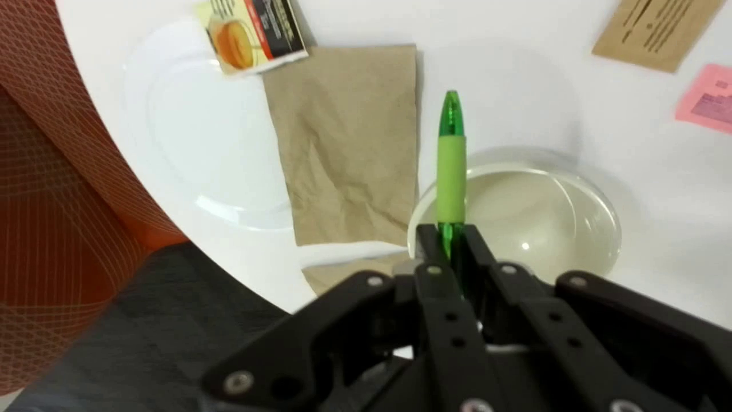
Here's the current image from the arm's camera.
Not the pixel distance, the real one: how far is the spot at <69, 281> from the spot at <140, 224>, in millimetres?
Around 156 mm.
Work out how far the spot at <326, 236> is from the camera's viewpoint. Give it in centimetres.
Around 36.6 cm.
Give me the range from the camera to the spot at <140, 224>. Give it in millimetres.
Around 846 mm.
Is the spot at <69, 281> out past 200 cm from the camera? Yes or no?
No.
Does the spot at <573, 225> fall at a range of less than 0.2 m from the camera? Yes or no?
No.
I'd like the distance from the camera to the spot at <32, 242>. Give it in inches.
Around 28.1 in.
